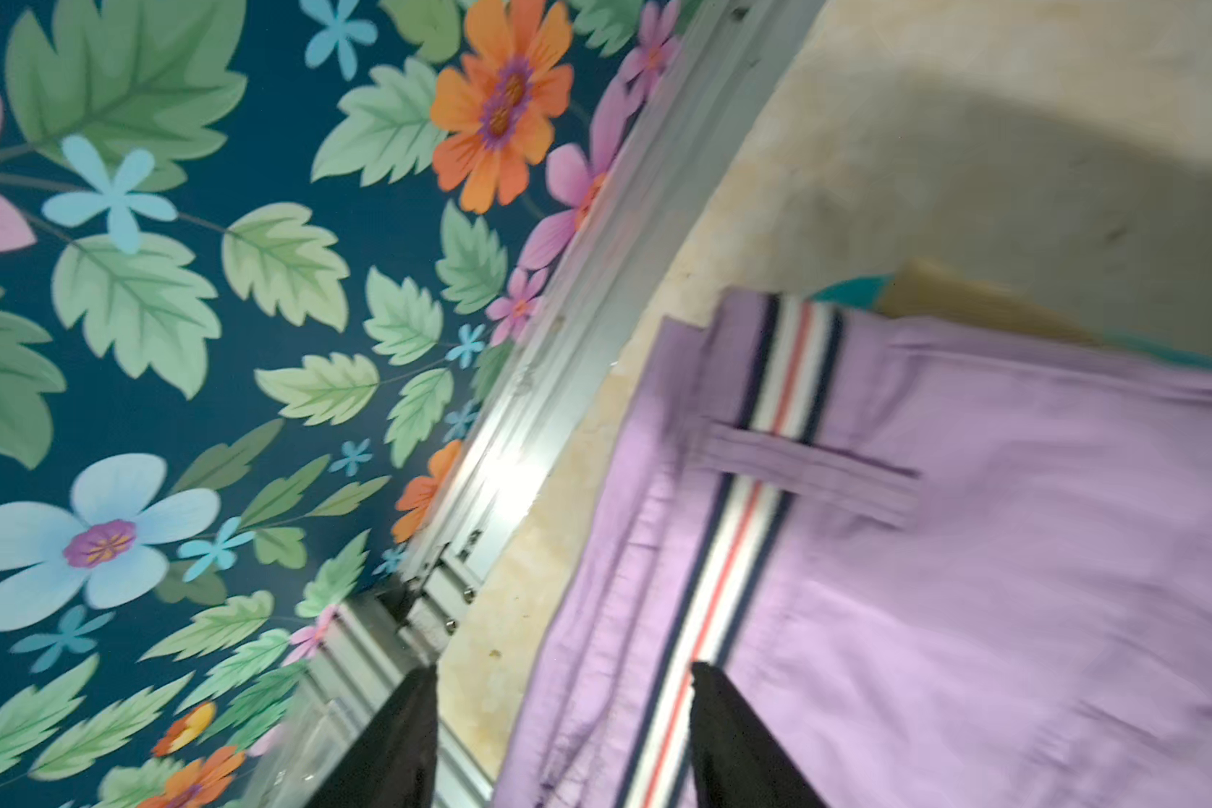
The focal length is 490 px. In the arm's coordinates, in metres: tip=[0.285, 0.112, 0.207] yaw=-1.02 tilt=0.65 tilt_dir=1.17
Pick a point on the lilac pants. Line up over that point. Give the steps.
Lilac pants: at (989, 580)
Spot straight below the gripper: (659, 591)
Offset right in the image ≈ 0.087 m
Offset up in the image ≈ 0.011 m
Image right, in the arm's axes = (cos(yaw), sin(yaw)) = (cos(-1.02), sin(-1.02)) = (0.523, -0.852)
Image up, in the arm's axes = (-sin(yaw), cos(yaw)) = (0.852, 0.523)
Move = offset right · image right + offset up · image up = 0.087 · (0.523, -0.852) + 0.011 · (0.852, 0.523) = (0.055, -0.068) m
New position = tip + move = (0.285, 0.112) + (0.055, -0.068) = (0.340, 0.044) m
Distance to move = √(0.055² + (-0.068)²) = 0.087 m
Already lined up (within 0.02 m)? 0.087 ≥ 0.02, so no
